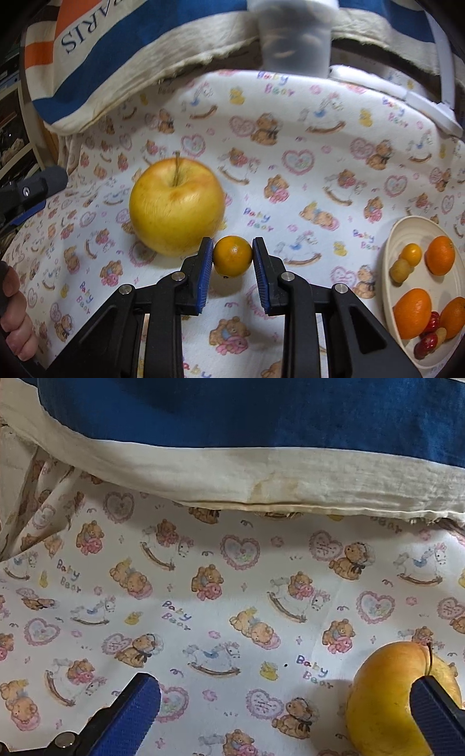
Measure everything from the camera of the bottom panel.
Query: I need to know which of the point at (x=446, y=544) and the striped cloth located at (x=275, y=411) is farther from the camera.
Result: The point at (x=446, y=544).
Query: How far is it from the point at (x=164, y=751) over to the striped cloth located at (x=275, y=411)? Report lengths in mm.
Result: ~219 mm.
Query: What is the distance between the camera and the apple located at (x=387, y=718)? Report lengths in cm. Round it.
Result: ~14 cm.
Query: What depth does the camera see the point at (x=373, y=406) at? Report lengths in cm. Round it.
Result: ~15 cm.
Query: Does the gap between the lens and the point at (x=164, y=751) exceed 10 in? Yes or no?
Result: No.
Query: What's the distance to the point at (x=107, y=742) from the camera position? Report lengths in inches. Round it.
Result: ~3 in.
